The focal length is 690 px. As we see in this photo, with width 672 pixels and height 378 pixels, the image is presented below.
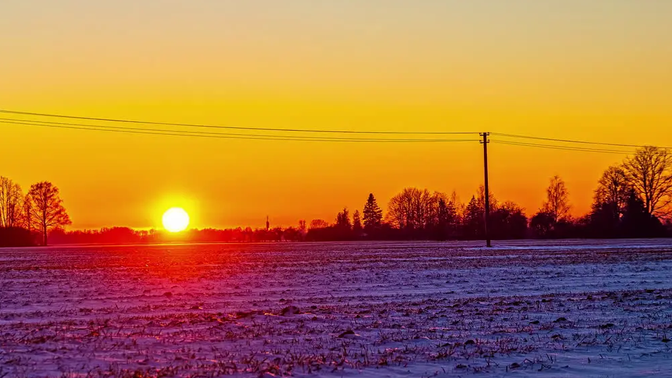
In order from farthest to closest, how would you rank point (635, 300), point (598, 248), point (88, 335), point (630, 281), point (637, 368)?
point (598, 248) → point (630, 281) → point (635, 300) → point (88, 335) → point (637, 368)

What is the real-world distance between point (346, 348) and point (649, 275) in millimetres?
22031

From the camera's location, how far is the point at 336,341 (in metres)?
12.5

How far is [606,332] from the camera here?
13.2m

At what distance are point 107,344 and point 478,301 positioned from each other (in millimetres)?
10909

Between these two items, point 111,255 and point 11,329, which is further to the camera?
point 111,255

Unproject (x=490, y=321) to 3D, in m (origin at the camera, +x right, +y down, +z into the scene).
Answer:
(3.42, 2.93, 15.17)

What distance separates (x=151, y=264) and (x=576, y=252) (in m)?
31.9

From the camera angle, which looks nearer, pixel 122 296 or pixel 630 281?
pixel 122 296

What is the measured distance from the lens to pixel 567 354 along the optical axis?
11.0m

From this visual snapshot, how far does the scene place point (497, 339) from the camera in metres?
12.5

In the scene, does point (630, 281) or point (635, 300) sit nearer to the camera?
point (635, 300)

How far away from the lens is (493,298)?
20.2 m

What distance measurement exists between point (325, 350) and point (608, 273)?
907 inches

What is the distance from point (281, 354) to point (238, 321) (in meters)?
4.45

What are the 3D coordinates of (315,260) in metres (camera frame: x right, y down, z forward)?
(-1.31, 4.63, 44.41)

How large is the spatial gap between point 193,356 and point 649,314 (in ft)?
35.7

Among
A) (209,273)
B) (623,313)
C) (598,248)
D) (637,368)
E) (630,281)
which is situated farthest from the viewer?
(598,248)

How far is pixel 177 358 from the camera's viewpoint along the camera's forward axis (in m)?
10.8

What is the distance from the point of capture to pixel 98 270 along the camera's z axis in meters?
35.8

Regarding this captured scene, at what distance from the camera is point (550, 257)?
45575 millimetres

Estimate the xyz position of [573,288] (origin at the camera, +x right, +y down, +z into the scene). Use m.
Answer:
(8.28, 3.46, 23.86)

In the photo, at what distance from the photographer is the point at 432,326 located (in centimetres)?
1436
